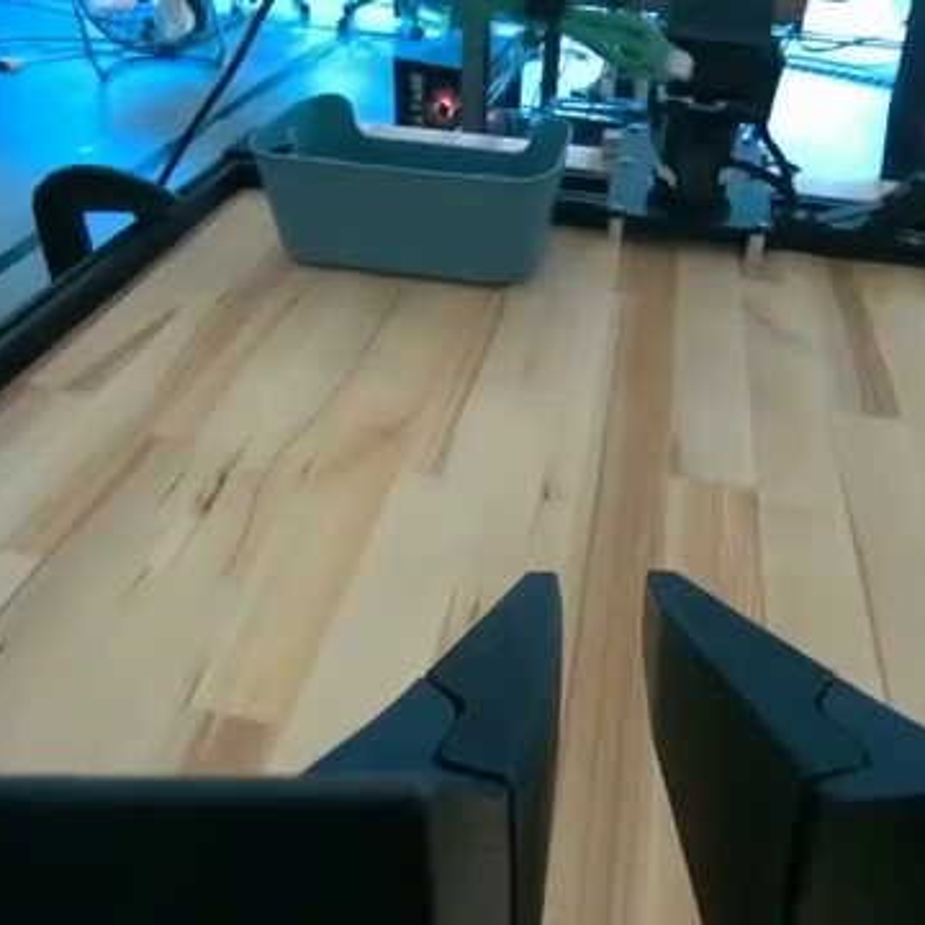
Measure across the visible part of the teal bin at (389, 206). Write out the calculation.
True size ~ 19.5 cm
Edge pixels: (262, 174), (551, 205)
Size in the image = sqrt((551 - 262)**2 + (205 - 174)**2) = 291 px
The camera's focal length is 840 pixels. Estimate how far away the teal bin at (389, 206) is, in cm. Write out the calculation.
Distance = focal length * true size / size in the image = 840 * 19.5 / 291 = 56.3 cm
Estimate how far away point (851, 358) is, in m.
0.534
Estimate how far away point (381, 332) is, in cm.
53.0
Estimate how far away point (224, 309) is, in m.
0.543
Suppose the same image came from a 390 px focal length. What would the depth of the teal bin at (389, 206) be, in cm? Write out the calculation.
Distance = focal length * true size / size in the image = 390 * 19.5 / 291 = 26.1 cm
